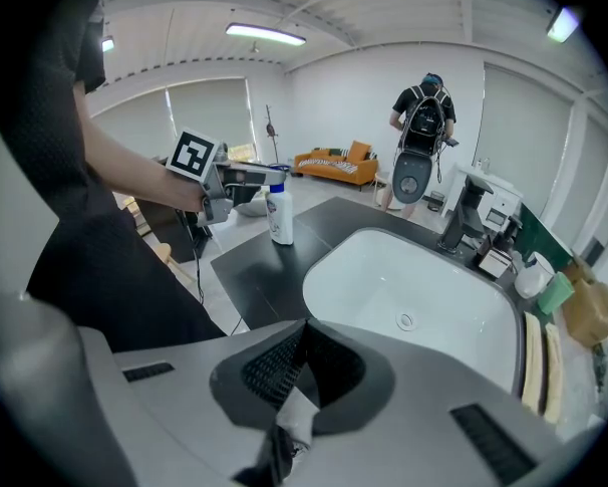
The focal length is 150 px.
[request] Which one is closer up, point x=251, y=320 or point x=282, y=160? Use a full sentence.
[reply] Between point x=282, y=160 and point x=251, y=320, the nearer to the camera turns out to be point x=251, y=320.
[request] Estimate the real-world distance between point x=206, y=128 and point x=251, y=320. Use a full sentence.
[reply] distance from point x=206, y=128 to point x=251, y=320 is roughly 12.9 ft
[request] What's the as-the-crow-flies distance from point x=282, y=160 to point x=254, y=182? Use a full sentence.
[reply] The distance from point x=282, y=160 to point x=254, y=182 is 13.7 ft.
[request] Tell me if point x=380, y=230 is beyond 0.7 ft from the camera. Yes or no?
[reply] yes
